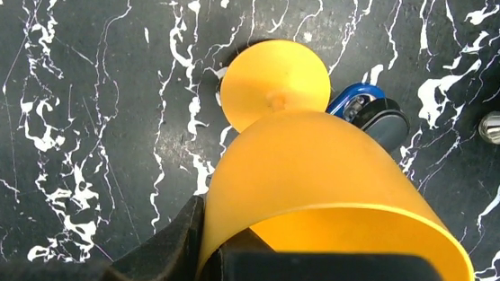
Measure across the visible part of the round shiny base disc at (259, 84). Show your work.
Physical span ≈ 7.1 cm
Edges: (221, 94), (325, 68)
Span in the image = √((325 - 221)² + (94 - 68)²) = 107 px
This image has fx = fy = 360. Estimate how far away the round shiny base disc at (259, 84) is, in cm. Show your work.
Depth = focal length · physical span / span in the image = 360 · 7.1 / 107 = 23.9 cm
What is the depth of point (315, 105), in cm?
24.2
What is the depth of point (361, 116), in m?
0.23
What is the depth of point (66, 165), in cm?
28.5
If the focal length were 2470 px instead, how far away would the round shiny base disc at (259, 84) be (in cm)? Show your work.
Depth = focal length · physical span / span in the image = 2470 · 7.1 / 107 = 163.9 cm
